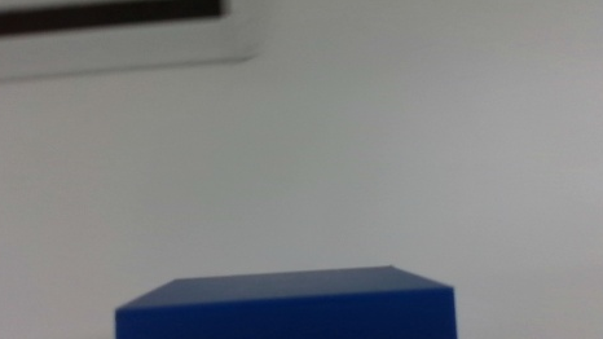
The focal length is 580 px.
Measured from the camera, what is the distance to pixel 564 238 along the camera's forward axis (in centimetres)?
21.5

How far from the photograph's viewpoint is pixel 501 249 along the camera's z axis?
21.7 cm

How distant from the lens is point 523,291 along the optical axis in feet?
0.707

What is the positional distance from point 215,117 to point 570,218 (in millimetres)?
139

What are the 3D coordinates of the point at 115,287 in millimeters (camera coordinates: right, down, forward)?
(-71, 45, 225)

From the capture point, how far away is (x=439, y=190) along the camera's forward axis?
0.720 feet

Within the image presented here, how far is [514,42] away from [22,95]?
0.614 feet

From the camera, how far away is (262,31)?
226 millimetres

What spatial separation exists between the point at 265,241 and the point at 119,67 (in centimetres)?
8.6

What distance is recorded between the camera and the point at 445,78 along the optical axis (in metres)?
0.221

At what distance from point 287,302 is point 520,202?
160 mm

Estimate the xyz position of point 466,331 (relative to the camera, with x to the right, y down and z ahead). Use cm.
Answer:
(6.2, 6.1, 21.6)

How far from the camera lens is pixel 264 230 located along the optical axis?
0.223m

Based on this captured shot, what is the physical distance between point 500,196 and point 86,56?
165 mm

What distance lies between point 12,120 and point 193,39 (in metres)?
0.076

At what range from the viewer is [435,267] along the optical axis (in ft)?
0.716

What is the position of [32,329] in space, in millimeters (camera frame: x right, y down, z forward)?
(-102, 61, 226)

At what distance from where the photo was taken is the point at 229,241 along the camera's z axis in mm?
224
